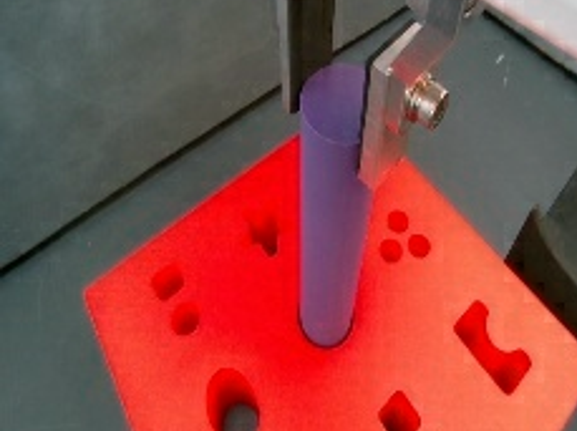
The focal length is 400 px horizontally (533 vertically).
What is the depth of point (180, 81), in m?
0.36
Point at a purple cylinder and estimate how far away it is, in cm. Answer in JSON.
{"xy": [333, 205], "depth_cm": 15.6}
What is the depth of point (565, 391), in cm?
22.5
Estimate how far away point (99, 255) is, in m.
0.32
